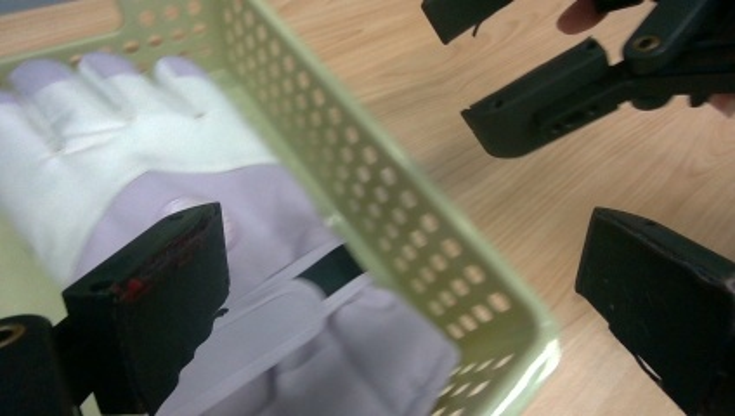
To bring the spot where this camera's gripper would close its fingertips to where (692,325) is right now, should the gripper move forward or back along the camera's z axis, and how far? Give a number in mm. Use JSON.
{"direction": "back", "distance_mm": 50}

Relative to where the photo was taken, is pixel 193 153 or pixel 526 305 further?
pixel 193 153

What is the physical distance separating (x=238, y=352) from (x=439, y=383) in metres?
0.077

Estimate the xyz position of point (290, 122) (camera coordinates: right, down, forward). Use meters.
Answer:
(-0.050, -0.056, 0.244)

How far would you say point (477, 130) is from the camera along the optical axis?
0.121 metres

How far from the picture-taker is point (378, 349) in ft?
0.481

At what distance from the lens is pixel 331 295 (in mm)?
151

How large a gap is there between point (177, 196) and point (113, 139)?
4.0cm

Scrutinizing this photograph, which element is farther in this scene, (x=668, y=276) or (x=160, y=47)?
(x=160, y=47)

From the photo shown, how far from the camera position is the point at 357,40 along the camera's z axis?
342mm

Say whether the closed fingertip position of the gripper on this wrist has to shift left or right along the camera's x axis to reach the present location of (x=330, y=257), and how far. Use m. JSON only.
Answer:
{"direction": "left", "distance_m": 0.026}

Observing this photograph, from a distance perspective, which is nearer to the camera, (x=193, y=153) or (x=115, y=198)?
(x=115, y=198)

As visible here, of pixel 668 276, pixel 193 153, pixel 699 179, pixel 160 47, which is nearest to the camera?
pixel 668 276

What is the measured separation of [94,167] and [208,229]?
11.2cm

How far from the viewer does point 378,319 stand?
15.3 centimetres

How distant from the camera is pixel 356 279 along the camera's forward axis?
0.160 metres

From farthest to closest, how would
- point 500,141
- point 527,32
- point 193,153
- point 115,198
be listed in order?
point 527,32 > point 193,153 > point 115,198 > point 500,141

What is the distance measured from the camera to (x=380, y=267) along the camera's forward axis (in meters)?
0.227

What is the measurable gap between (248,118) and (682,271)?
0.855 ft

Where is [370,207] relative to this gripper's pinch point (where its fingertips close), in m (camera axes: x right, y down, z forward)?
(-0.008, -0.008, 0.097)

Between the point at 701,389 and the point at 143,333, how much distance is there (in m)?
0.093

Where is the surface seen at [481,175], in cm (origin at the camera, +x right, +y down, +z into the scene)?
(8.6, -2.5, 28.4)

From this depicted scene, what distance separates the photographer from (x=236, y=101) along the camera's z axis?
0.278 metres

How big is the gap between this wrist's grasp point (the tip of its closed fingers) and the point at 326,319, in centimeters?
5.6

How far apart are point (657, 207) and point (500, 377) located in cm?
25.1

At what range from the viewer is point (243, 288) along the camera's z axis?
0.147 metres

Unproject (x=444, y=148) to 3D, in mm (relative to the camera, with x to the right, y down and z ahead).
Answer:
(60, -47, 293)
